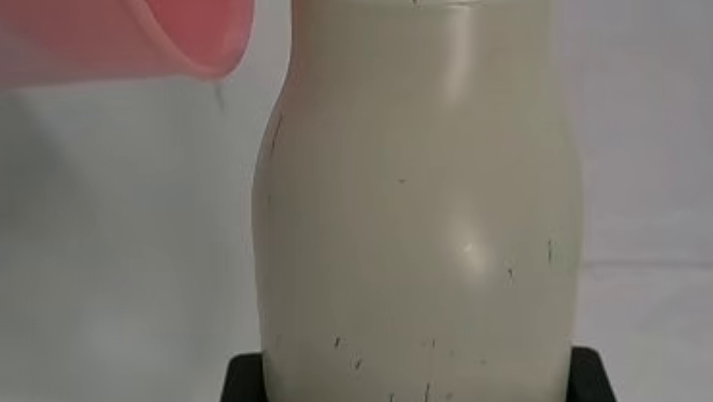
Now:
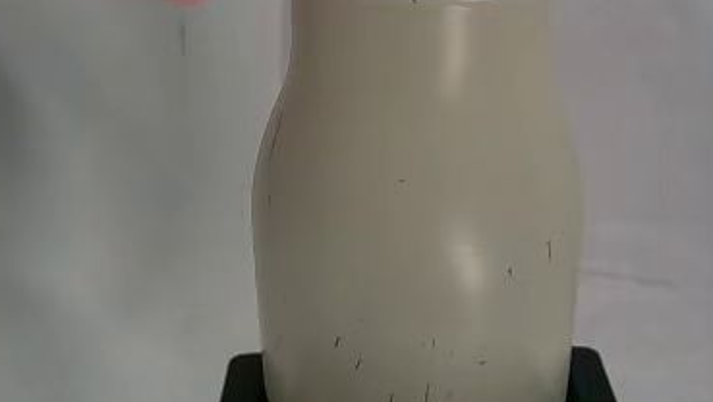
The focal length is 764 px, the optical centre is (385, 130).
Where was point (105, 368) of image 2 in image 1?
out of view
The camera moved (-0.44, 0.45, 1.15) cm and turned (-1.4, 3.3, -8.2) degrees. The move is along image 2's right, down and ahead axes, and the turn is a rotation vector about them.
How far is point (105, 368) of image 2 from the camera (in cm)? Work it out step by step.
Same point in image 1: out of view, so can't triangulate
Depth by eye ≈ 27.9 cm
